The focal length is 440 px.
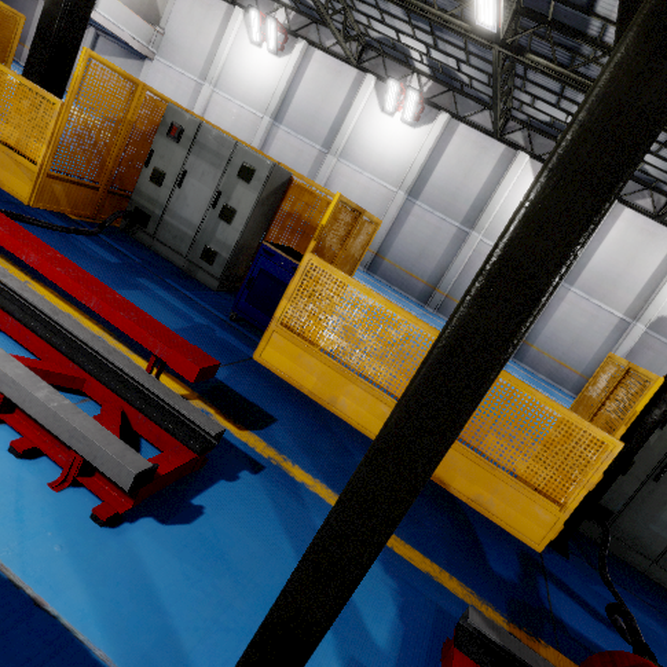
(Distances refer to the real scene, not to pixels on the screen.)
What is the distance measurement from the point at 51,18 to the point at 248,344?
243 inches

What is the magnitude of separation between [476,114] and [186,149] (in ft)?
54.3

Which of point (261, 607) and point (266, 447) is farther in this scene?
point (266, 447)

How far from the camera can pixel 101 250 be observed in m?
6.42

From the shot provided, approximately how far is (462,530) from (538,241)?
3917 mm

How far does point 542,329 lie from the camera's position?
19.1 metres

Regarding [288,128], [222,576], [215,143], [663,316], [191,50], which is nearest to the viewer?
[222,576]

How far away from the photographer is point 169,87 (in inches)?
977

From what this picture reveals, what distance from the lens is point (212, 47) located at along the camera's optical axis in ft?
77.9

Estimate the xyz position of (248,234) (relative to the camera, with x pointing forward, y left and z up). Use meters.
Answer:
(7.15, 1.31, 1.56)

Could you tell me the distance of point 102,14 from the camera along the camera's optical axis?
2187 cm

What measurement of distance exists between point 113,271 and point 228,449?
3.46 m

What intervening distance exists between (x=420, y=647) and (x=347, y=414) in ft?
8.98

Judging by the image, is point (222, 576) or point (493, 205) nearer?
point (222, 576)

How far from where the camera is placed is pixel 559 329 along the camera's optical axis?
61.8 feet

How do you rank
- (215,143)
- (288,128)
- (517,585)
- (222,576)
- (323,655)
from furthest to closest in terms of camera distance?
1. (288,128)
2. (215,143)
3. (517,585)
4. (222,576)
5. (323,655)

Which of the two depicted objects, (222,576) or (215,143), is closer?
(222,576)

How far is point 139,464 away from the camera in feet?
8.28

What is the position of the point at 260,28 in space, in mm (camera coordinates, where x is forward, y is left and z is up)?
(22009, 3399, 14690)

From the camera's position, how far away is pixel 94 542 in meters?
2.42

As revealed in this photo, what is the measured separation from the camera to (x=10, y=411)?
288 cm

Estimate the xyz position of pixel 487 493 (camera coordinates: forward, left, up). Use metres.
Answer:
(4.72, -1.72, -1.78)

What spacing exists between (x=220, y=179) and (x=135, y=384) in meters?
4.56
